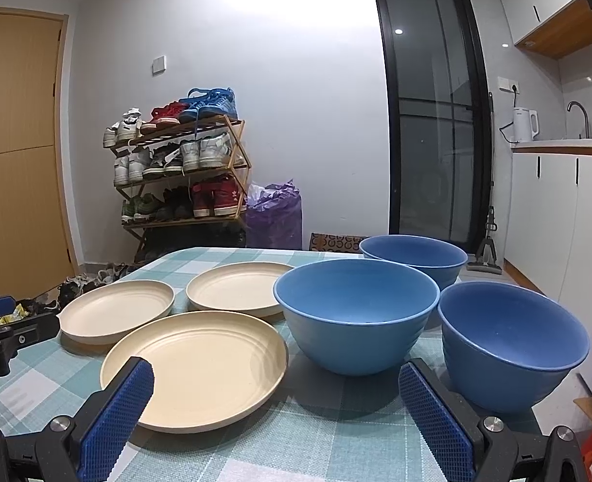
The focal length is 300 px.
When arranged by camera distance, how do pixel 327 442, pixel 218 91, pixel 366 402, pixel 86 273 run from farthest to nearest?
pixel 86 273, pixel 218 91, pixel 366 402, pixel 327 442

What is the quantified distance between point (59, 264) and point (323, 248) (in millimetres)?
1896

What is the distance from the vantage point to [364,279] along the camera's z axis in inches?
14.34

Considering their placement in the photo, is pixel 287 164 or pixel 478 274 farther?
pixel 478 274

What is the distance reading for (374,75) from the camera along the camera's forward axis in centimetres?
118.3

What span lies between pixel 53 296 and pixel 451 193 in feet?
9.162

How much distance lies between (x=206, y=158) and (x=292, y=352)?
1021 millimetres

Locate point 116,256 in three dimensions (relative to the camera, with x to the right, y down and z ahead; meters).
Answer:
(-1.258, 0.077, 1.829)

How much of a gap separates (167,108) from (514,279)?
7.400ft

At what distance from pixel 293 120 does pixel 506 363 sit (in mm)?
1342

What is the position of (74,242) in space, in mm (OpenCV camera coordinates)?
(-1691, -44, 1839)

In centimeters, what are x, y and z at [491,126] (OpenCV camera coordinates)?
(132.5, -81.7, 160.7)

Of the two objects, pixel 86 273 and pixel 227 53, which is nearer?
pixel 227 53

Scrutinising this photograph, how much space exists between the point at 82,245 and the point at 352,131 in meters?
2.081

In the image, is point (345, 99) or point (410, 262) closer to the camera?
point (410, 262)

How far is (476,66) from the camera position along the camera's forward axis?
1.534 m

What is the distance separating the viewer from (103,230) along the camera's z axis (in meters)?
1.805

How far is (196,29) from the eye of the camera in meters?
1.288

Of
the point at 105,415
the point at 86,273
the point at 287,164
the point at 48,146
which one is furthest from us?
the point at 86,273

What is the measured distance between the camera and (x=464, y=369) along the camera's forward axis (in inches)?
7.75

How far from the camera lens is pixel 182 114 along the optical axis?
1.122 m

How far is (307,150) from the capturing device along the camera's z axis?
1.347 m

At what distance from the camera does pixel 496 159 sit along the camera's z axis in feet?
5.440
